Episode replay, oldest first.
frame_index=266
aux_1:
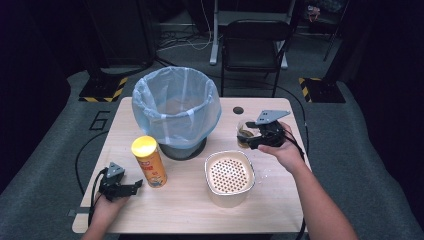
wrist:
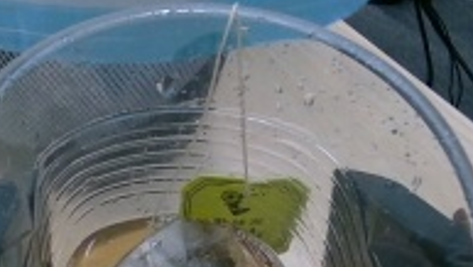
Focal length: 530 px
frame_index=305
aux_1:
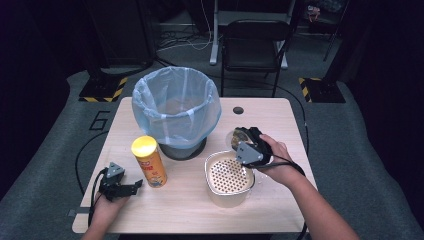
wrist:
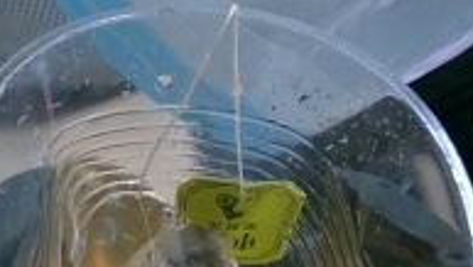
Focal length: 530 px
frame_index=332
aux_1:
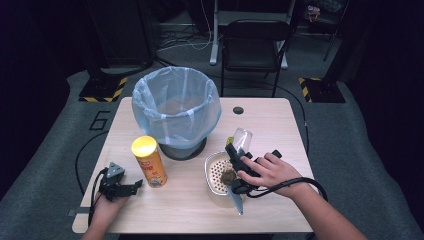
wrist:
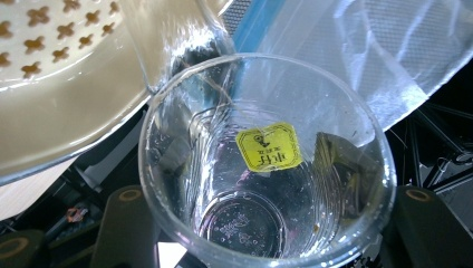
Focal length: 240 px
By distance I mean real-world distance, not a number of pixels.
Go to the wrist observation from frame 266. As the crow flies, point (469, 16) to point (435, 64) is 0.34 meters.
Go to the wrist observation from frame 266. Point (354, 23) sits 1.71 meters from the camera.
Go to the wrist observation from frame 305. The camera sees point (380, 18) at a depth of 0.20 meters.
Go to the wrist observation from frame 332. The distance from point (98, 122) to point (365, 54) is 0.18 meters.
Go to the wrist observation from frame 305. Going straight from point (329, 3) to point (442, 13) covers 0.05 meters.
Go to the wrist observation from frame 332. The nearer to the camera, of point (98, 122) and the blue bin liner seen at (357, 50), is point (98, 122).
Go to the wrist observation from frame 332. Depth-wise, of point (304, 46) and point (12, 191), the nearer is point (304, 46).
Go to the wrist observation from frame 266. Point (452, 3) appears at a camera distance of 1.92 meters.
